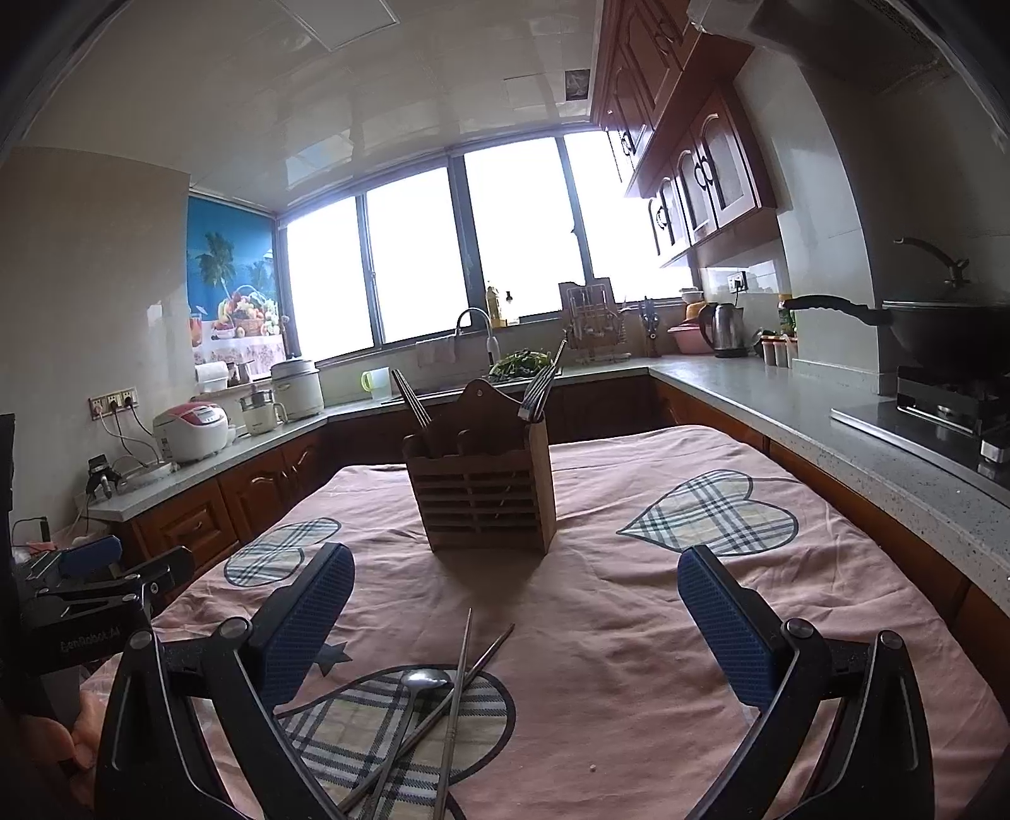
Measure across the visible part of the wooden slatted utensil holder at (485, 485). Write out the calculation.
Real size: about 18.6 cm
Edge pixels: (468, 384), (487, 547)
Apparent size = sqrt((487 - 468)^2 + (547 - 384)^2) = 164 px
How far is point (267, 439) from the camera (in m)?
1.31
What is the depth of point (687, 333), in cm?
164.8
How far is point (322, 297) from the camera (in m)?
2.31
